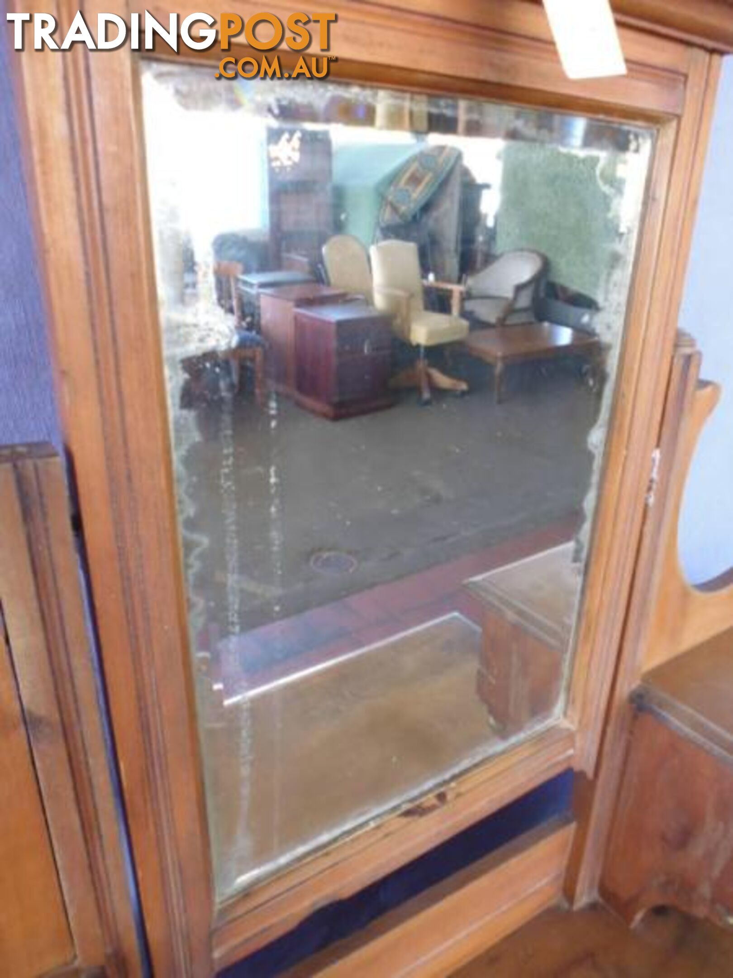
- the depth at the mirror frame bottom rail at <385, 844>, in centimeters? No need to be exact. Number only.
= 109
